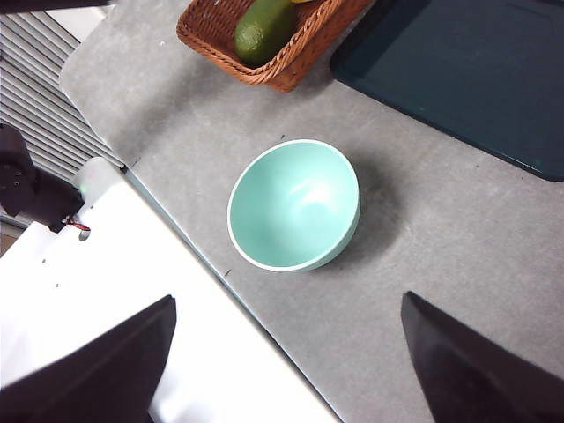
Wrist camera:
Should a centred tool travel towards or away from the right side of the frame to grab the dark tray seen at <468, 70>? towards
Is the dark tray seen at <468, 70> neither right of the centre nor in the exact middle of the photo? no
